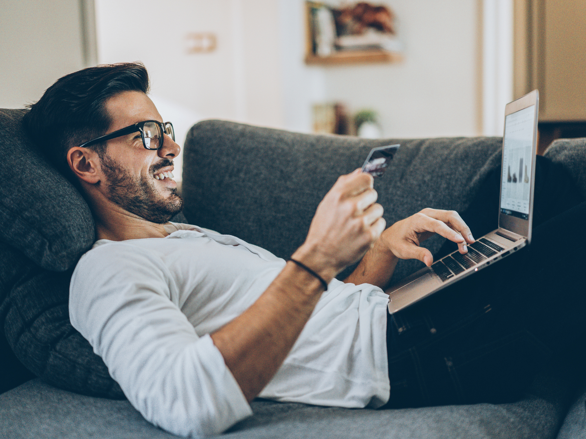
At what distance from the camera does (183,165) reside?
1.51 m

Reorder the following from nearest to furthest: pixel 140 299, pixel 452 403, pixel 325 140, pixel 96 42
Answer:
pixel 140 299 < pixel 452 403 < pixel 325 140 < pixel 96 42

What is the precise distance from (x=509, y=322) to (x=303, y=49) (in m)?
3.14

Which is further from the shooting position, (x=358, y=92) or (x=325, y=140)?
(x=358, y=92)

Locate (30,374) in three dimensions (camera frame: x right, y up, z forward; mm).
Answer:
(-563, -333, 1030)

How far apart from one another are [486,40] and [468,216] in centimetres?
264

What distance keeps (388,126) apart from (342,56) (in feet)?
2.12

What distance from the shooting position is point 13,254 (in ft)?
3.07

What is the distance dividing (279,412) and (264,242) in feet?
2.09

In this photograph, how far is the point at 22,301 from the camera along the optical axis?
2.98 feet

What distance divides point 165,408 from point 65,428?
0.20m

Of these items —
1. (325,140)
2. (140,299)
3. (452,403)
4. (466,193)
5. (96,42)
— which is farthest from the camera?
(96,42)

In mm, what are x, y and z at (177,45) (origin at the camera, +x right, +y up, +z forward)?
(-842, 1278, 3490)

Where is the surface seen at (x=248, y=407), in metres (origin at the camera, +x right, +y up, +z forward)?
(-0.06, -0.26, 0.65)

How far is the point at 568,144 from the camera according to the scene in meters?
1.28

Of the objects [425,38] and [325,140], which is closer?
[325,140]

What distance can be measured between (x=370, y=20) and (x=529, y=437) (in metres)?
3.27

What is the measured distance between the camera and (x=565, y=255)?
0.82m

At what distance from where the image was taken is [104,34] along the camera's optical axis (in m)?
3.14

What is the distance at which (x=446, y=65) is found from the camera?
3475mm

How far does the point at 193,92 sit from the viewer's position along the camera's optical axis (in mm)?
3555

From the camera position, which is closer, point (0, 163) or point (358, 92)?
point (0, 163)

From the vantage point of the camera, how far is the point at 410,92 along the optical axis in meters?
3.61
